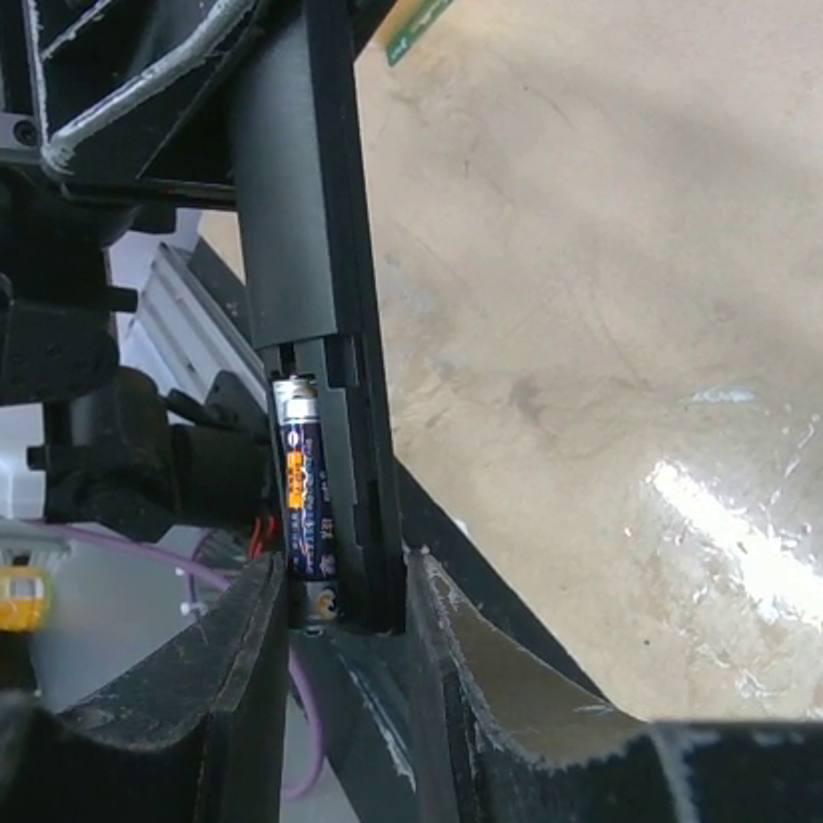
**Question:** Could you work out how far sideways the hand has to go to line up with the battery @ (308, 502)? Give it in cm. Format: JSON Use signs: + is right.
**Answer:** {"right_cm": -0.7}

